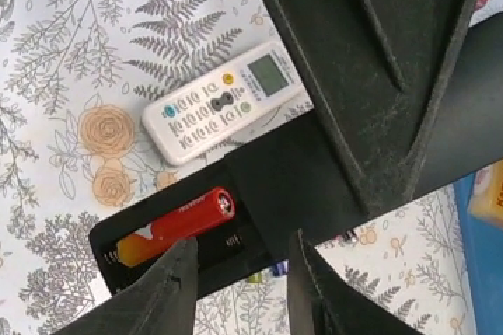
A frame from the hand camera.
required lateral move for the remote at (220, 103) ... Left
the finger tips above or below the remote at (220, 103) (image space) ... Below
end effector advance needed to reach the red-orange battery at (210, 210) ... 1.7 cm
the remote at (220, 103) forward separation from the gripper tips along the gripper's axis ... 22.4 cm
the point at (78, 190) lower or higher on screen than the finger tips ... Higher
